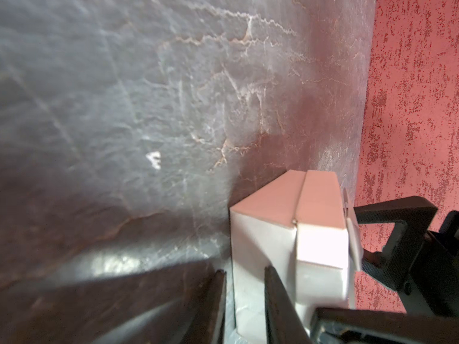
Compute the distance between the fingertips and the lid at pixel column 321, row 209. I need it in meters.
0.046 m.
